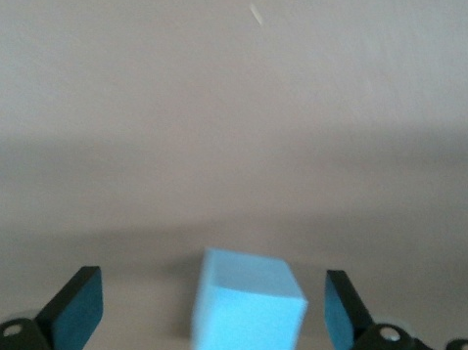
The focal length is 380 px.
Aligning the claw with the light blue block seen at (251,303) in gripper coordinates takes 1.8 centimetres to the right and 2.8 centimetres down.
